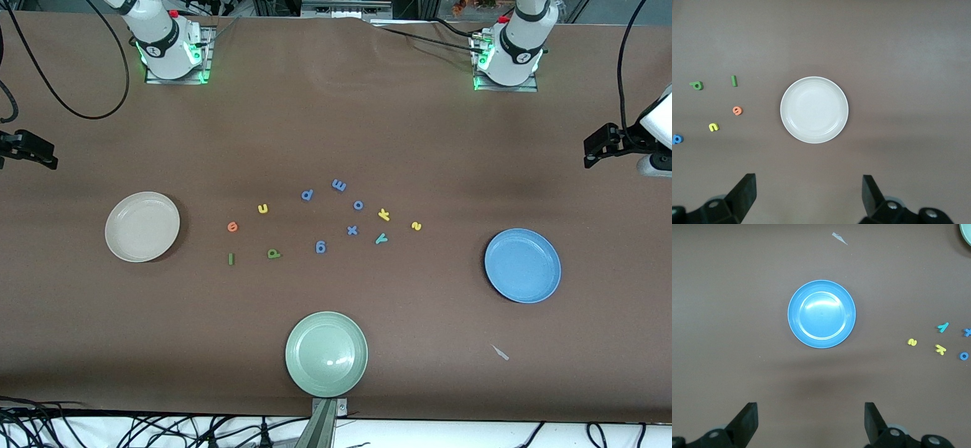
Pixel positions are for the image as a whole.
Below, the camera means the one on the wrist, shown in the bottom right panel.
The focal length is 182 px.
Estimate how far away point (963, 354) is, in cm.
55.2
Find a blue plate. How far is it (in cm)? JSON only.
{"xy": [821, 314], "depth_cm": 54.1}
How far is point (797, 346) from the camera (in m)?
0.559
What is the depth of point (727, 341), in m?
0.562
